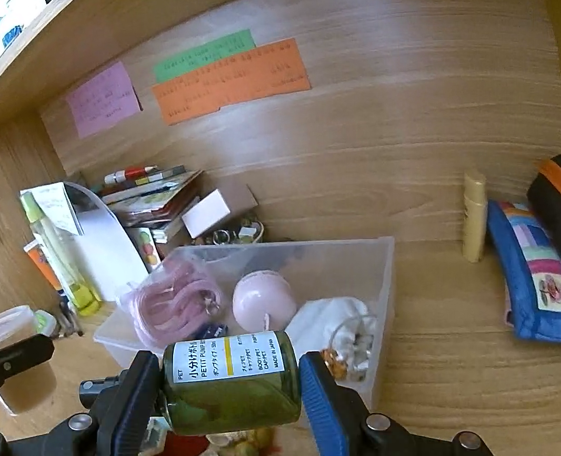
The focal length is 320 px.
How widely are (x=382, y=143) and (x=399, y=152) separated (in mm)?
22

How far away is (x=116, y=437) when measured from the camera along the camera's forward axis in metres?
0.058

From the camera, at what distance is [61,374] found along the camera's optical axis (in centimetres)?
32.1

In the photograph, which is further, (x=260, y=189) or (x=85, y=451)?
(x=260, y=189)

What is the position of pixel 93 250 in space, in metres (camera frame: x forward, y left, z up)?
(0.414, 0.268, -0.026)

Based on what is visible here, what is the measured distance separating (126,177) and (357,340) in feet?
1.291

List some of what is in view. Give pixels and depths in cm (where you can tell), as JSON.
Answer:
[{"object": "wooden worktop", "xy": [512, 421]}, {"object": "green bottle", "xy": [232, 388], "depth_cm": 10.0}, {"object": "clear bin", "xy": [384, 298]}]

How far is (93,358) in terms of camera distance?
339 mm

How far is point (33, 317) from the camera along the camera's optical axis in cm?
16.7

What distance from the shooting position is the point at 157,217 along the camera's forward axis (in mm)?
382

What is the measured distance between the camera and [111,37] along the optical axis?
0.955 ft

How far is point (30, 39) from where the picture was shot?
186 mm

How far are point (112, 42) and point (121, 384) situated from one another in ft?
1.277

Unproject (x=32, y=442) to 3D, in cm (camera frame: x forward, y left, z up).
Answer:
(5.1, 6.2, -5.3)

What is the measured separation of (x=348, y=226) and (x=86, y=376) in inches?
15.18

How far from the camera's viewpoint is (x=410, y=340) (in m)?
0.273

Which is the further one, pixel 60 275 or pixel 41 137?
pixel 41 137

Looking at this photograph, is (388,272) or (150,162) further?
(150,162)
